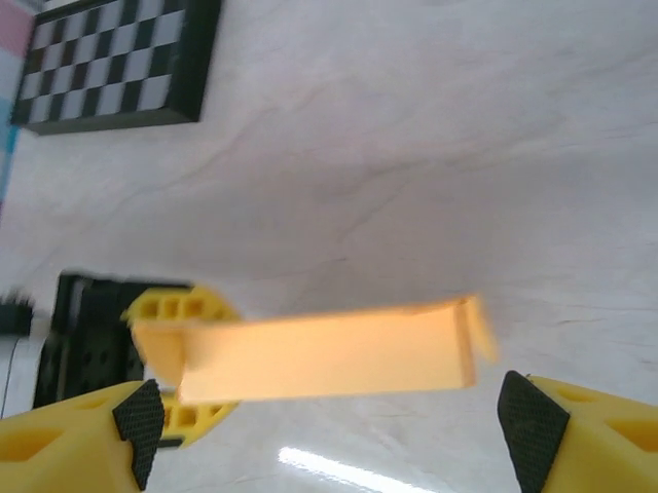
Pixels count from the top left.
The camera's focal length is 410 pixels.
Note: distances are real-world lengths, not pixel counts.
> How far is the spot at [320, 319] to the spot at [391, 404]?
168 mm
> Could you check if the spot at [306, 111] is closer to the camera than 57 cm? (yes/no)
yes
